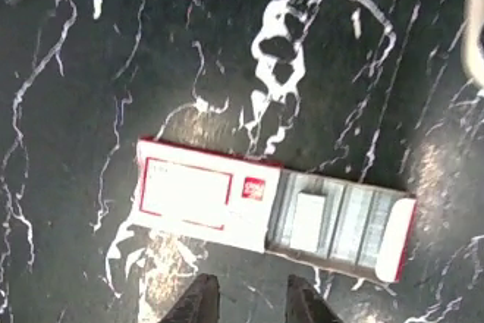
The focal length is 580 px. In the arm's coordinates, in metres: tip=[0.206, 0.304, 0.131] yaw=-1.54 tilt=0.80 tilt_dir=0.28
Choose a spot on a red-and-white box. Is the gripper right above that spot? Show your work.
Red-and-white box: pixel (277, 212)
Where the gripper would land: (318, 236)
Offset right in the image ≈ -0.018 m
Offset up in the image ≈ 0.012 m
Image right, in the arm's axes = (cos(yaw), sin(yaw)) = (cos(-1.54), sin(-1.54)) = (0.031, -1.000)
Image up, in the arm's axes = (-sin(yaw), cos(yaw)) = (1.000, 0.031)
Move = offset right × image right + offset up × image up = -0.018 × (0.031, -1.000) + 0.012 × (1.000, 0.031) = (0.011, 0.018) m
New position = tip + move = (0.206, 0.304) + (0.011, 0.018) = (0.217, 0.322) m
Length of the move = √(0.011² + 0.018²) = 0.021 m
Lined up (within 0.02 m)? 0.021 ≥ 0.02, so no
